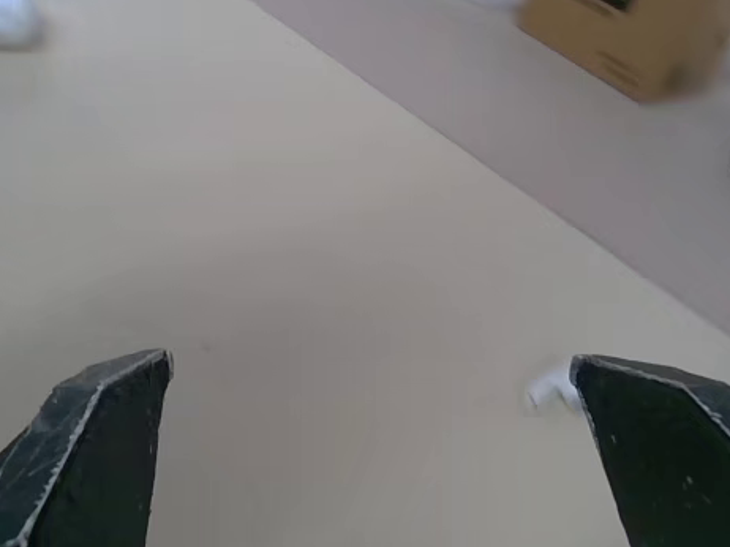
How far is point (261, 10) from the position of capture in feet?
1.39

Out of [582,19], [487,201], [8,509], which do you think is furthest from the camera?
[582,19]

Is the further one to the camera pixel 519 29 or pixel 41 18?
pixel 519 29

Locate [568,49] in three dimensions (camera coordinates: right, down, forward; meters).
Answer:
(0.149, -0.164, 0.467)

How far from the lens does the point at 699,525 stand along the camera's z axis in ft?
0.23

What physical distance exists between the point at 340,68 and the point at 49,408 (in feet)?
1.14

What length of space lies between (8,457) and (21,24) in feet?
1.18

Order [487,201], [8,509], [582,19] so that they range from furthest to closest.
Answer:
[582,19], [487,201], [8,509]

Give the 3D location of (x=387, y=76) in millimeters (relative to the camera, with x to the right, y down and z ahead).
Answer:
(14, -122, 392)

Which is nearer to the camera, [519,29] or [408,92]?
[408,92]

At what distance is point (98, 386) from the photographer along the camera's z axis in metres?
0.07

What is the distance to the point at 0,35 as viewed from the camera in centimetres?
33.3

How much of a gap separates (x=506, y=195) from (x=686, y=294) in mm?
98

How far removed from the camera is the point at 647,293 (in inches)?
11.43

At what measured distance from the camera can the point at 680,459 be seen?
0.246 feet

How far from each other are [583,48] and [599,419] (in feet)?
1.40

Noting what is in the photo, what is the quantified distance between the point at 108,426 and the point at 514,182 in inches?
11.49

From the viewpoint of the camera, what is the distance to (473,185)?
12.78 inches

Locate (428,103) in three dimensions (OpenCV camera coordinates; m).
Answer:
(0.038, -0.101, 0.377)

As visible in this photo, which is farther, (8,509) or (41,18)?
(41,18)

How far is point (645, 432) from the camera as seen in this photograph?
82 millimetres

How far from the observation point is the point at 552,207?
1.062 ft

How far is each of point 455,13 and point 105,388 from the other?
474 millimetres
